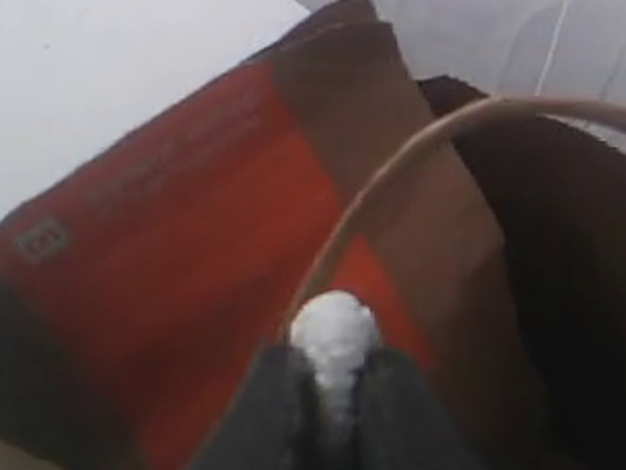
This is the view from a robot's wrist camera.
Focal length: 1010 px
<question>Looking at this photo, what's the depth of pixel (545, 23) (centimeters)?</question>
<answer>74.1 cm.</answer>
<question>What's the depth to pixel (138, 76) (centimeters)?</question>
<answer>It's about 69.0 cm away.</answer>
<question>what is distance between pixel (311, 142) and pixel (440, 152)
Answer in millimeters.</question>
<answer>They're about 31 mm apart.</answer>
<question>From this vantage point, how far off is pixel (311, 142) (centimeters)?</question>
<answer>The camera is 21.4 cm from pixel (311, 142).</answer>
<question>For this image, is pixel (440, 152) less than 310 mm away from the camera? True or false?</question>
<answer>true</answer>
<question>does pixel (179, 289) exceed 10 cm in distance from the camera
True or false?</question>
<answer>true</answer>
